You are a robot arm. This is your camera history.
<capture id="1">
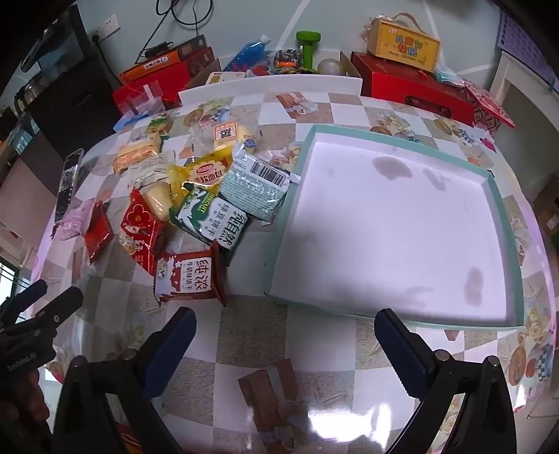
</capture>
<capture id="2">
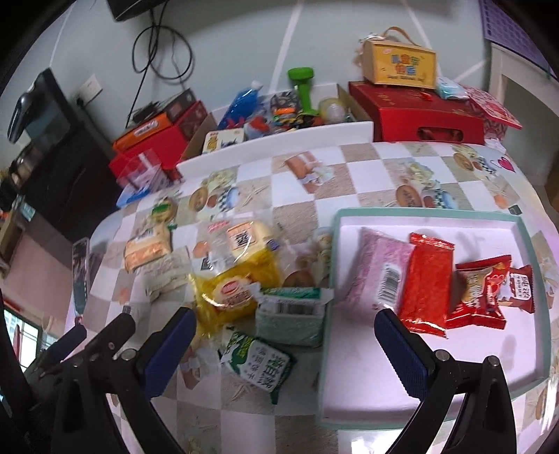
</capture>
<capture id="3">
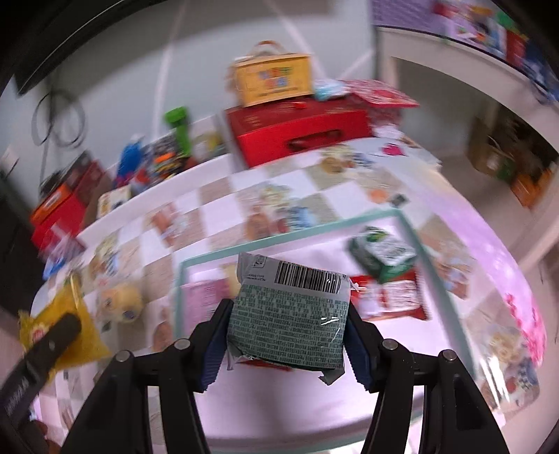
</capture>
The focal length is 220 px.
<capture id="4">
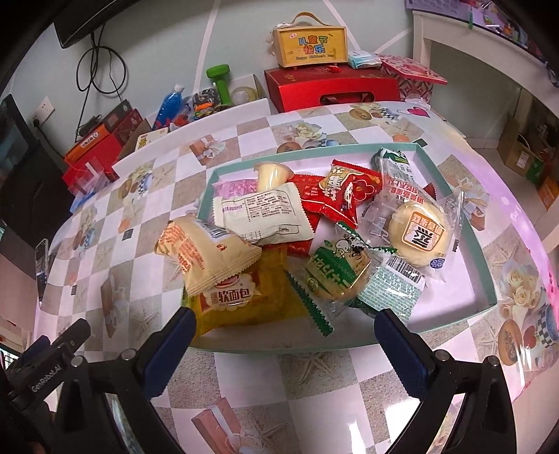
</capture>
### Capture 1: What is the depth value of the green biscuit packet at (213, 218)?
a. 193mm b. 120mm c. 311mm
a.

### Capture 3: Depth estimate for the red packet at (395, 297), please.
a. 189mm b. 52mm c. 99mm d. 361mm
a.

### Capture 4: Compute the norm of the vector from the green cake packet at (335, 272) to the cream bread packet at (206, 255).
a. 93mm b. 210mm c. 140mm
a.

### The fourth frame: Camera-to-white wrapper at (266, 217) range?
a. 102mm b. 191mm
b.

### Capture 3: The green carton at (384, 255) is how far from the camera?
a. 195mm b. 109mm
a.

